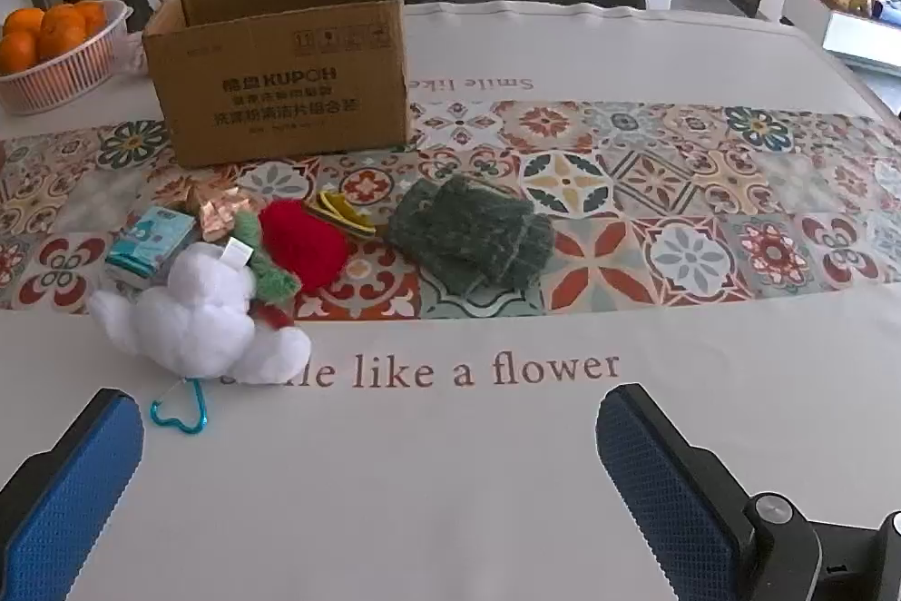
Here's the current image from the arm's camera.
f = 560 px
Operator: Suppose a pointer is wrongly resting on the white plush seen at (190, 324) instead of the dark green plush seen at (473, 233). To fix it, should it slide right or left in the picture?
Robot: Right.
Operator: If held right in front of the wrist camera, which would block less of the view, the brown cardboard box seen at (280, 62) or the dark green plush seen at (473, 233)?
Robot: The dark green plush.
Operator: Which should a helper touch first if told to work through the objects from left to right in this photo, the dark green plush seen at (473, 233) or the white plush seen at (190, 324)?
Robot: The white plush.
Operator: If the brown cardboard box seen at (280, 62) were laid flat and centered on top of the dark green plush seen at (473, 233), would it overhang the edges?
Robot: Yes.
Operator: To hide the red fuzzy toy seen at (306, 246), which half of the photo should you cover, the right or left?
Robot: Left.
Operator: Pulling a blind down over this picture from the top, which disappears first: the white plush seen at (190, 324) or the dark green plush seen at (473, 233)?
Robot: The dark green plush.
